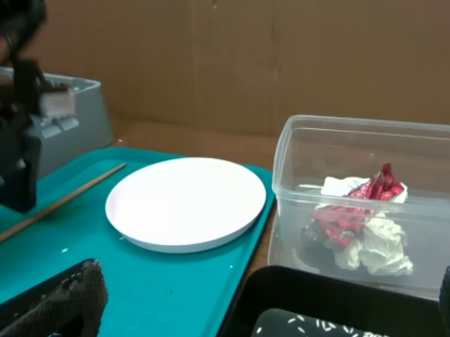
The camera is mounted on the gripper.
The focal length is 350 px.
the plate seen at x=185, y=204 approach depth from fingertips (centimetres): 29.1
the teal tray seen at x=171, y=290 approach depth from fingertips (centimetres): 16.3
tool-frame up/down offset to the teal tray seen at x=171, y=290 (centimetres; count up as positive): -17.6
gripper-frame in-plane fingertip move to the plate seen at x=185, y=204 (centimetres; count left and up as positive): (10.6, -16.8)
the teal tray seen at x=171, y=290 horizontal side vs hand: left
